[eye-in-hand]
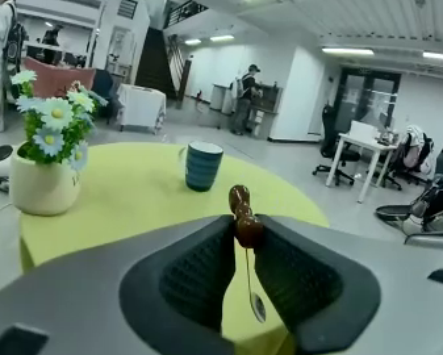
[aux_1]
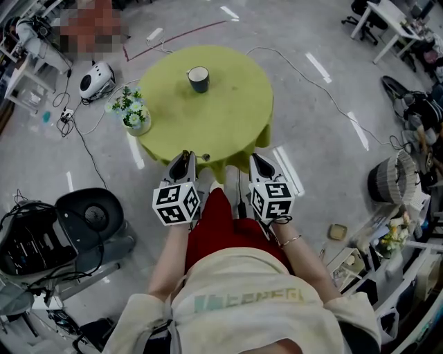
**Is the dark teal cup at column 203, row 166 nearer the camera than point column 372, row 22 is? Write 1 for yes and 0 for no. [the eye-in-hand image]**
1

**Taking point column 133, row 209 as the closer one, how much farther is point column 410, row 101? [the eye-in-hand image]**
3.26 m

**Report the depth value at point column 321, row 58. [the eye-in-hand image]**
4.37 m

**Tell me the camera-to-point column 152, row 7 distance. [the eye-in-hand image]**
4.25 m

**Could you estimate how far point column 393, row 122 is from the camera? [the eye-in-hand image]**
4.06 m

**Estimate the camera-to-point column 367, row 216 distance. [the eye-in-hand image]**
2.21 m

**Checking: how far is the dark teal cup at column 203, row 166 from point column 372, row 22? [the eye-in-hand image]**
4.68 m

